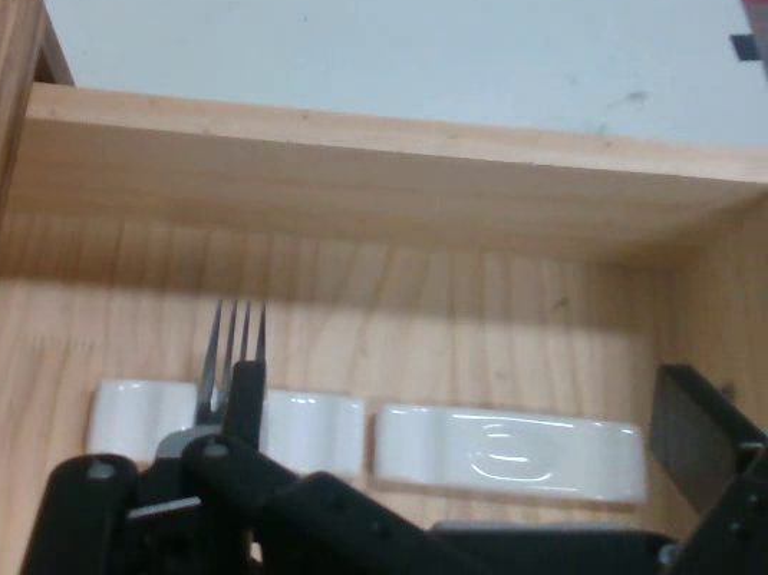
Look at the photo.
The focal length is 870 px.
Find the true width of the small white rest block seen at column 475, row 449. In mm, please. Leave out the unit. 33
Camera distance of the small white rest block seen at column 475, row 449? In mm, please. Leave out the unit. 364
Need to know how long the small white rest block seen at column 475, row 449 is before moving on. In mm, please. Leave out the unit. 112
